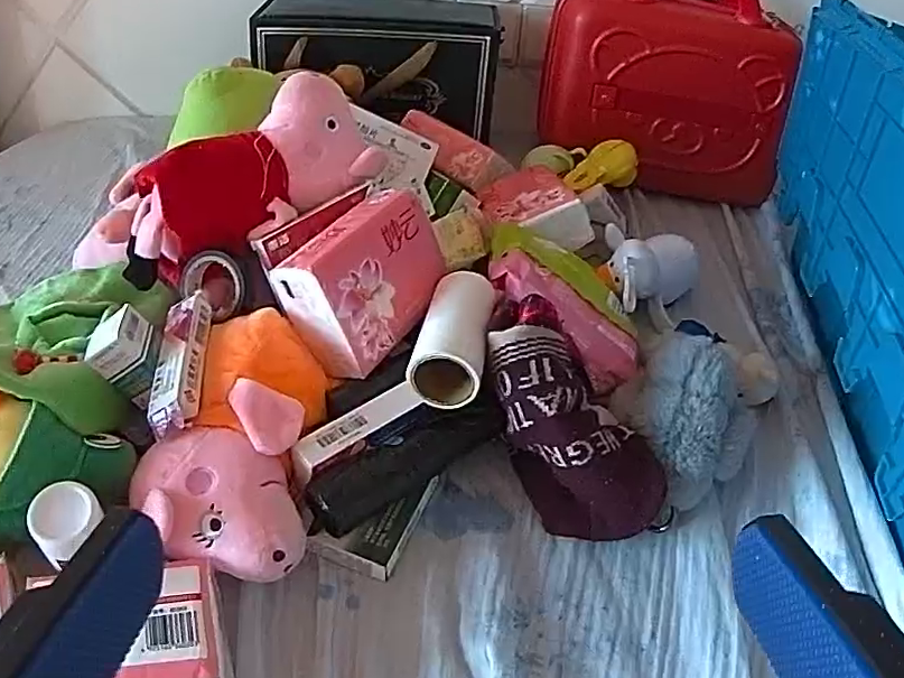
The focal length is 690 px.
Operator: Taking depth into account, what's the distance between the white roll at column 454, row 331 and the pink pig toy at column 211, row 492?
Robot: 0.182 metres
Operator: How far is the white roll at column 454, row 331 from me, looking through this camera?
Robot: 0.443 metres
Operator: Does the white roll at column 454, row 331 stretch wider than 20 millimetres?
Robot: yep
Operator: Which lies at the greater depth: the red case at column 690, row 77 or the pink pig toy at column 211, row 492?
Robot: the red case
